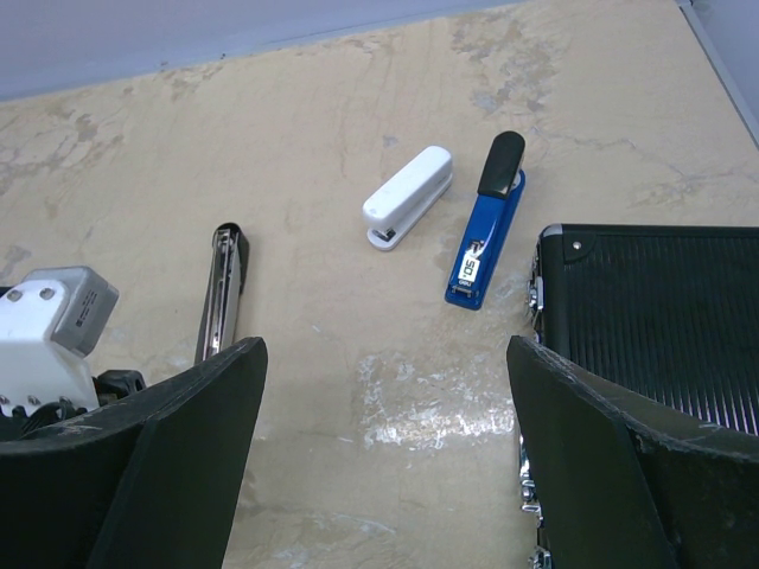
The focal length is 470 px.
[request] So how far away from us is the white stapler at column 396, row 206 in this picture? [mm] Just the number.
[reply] 395
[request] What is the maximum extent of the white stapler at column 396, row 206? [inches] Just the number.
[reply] 4
